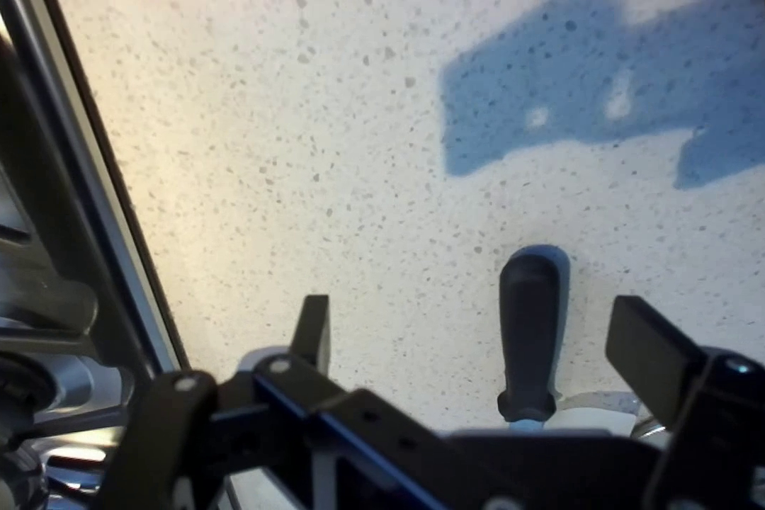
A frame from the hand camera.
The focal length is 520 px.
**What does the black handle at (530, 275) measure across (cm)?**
2.8 cm

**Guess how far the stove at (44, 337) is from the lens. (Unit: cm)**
26.3 cm

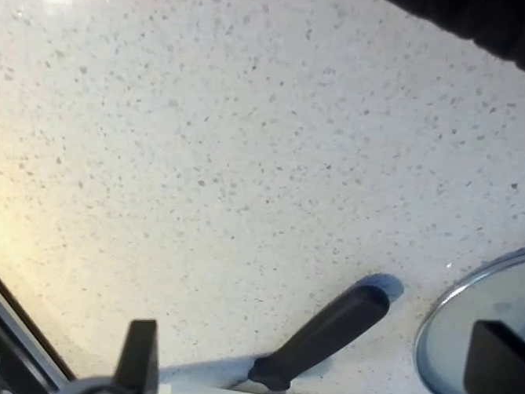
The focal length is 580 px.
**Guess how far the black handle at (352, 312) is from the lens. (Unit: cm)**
37.9 cm

